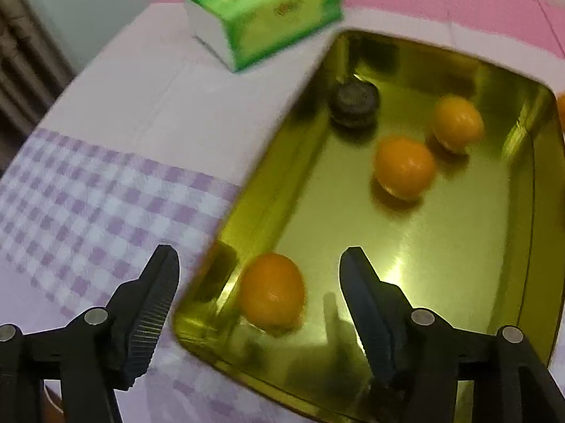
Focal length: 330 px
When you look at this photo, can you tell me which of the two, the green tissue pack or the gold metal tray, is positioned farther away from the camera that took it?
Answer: The green tissue pack is farther.
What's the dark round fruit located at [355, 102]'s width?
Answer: Just about 3.5 cm.
